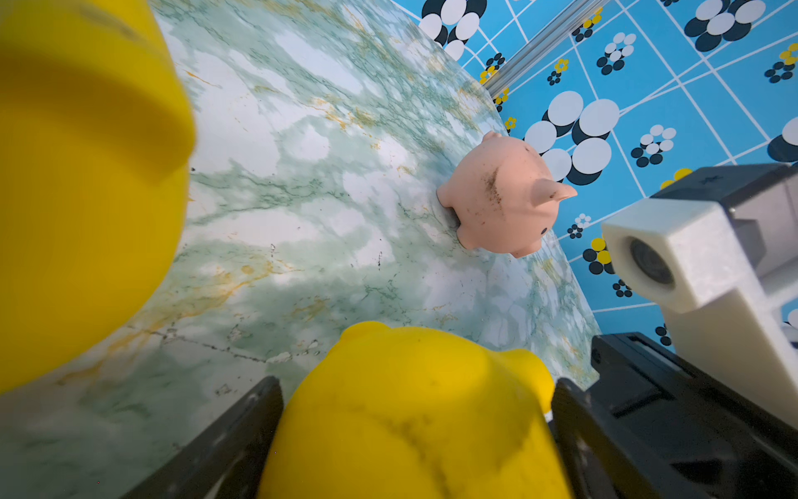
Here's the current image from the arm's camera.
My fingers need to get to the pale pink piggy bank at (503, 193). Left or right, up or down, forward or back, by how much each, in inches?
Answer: Right 3.3 inches / up 0.1 inches / forward 7.4 inches
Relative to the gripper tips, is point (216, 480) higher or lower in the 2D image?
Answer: Lower
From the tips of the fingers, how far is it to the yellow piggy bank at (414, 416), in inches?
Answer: 0.9 inches
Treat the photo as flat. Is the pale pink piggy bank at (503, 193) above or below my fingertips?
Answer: Above
